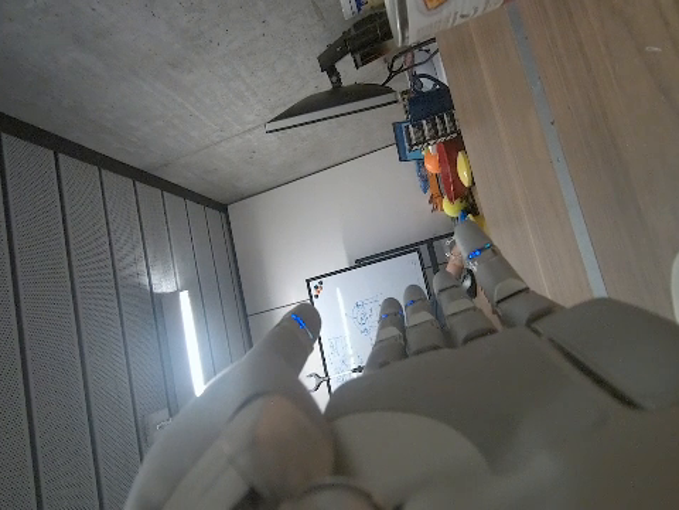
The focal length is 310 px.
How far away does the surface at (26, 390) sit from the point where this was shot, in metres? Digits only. 1.094
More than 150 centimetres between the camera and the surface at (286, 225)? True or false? true
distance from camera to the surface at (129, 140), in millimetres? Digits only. 1600
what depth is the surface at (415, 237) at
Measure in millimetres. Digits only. 2231
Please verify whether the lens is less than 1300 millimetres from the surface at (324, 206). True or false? false
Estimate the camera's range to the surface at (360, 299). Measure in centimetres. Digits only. 203.5
